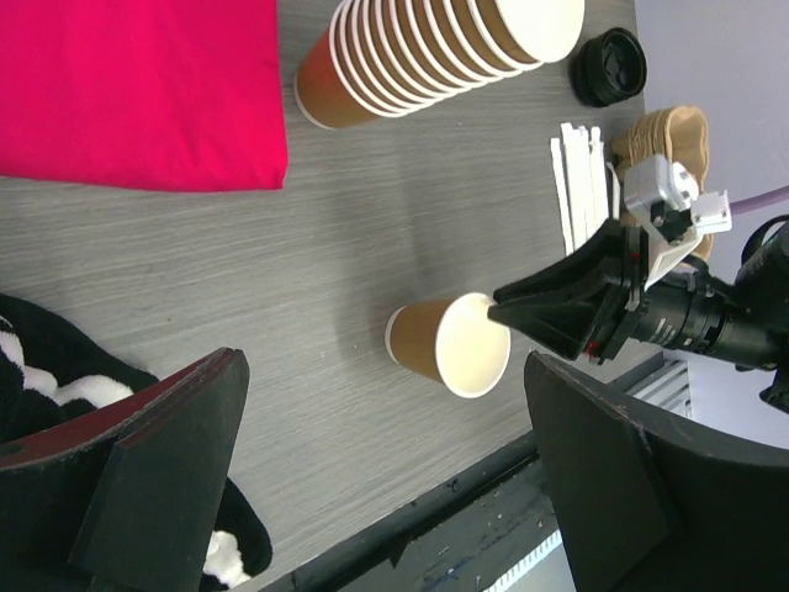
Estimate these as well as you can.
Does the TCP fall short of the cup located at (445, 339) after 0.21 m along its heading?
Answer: No
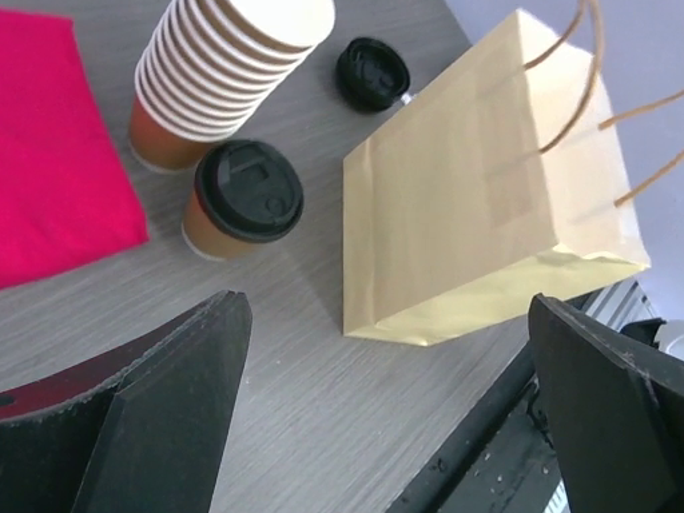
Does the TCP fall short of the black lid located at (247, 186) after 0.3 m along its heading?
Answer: No
